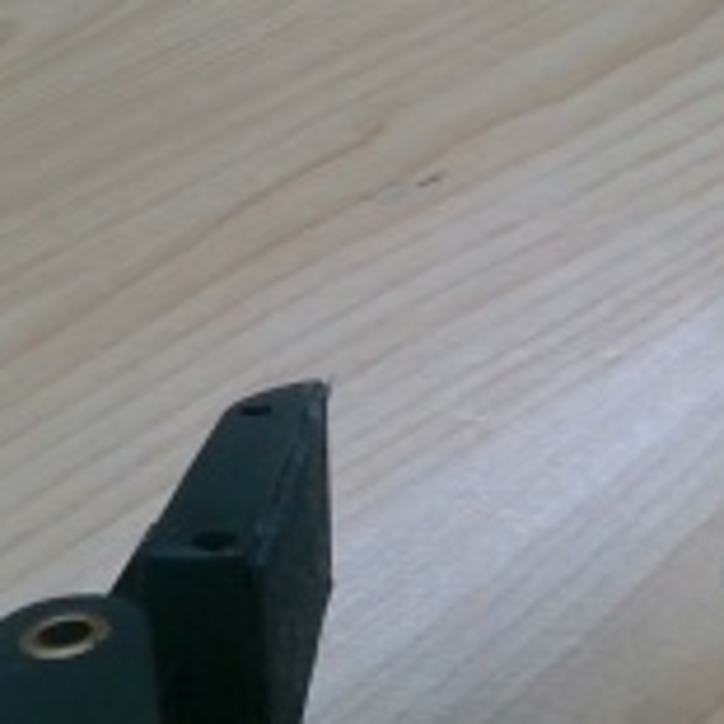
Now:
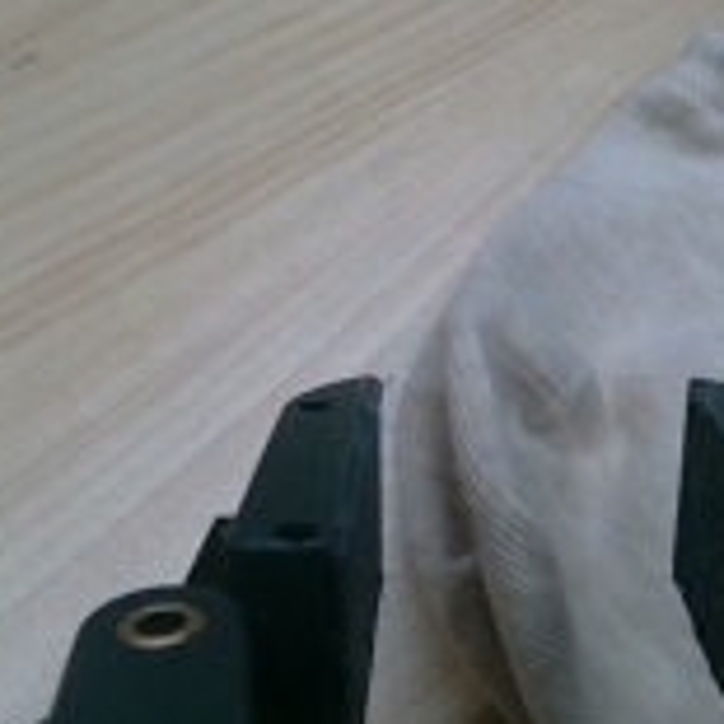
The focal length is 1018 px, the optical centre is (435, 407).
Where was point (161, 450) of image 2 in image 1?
[622, 560]
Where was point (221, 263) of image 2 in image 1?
[646, 383]
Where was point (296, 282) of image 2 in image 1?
[719, 405]
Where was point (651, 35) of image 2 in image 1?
out of view
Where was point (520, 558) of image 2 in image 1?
out of view
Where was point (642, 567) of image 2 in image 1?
out of view
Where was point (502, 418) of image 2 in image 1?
out of view
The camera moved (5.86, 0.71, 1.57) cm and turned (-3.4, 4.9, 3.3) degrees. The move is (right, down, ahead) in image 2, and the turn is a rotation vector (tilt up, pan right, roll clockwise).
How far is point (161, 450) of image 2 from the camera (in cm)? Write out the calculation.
In image 1: (622, 560)
Lens distortion: small
Corrected for the turn = (622, 560) rotated by (3.4, -4.9, -3.3) degrees = (539, 489)
Shift in x = 539 − 161 = 378 px
Pixels from centre = 539 − 435 = 104 px
Depth = (focal length × move right − pixels from centre × move ahead) / shift = (1018 × 5.86 − 104 × 1.57) / 378 = (5965.48 − 163.28) / 378 = 5802.2 / 378 = 15.3 cm
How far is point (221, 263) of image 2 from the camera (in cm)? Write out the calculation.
In image 1: (646, 383)
Lens distortion: small
Corrected for the turn = (646, 383) rotated by (3.4, -4.9, -3.3) degrees = (554, 314)
Shift in x = 554 − 221 = 333 px
Pixels from centre = 554 − 435 = 119 px
Depth = (focal length × move right − pixels from centre × move ahead) / shift = (1018 × 5.86 − 119 × 1.57) / 333 = (5965.48 − 186.83) / 333 = 5778.65 / 333 = 17.4 cm
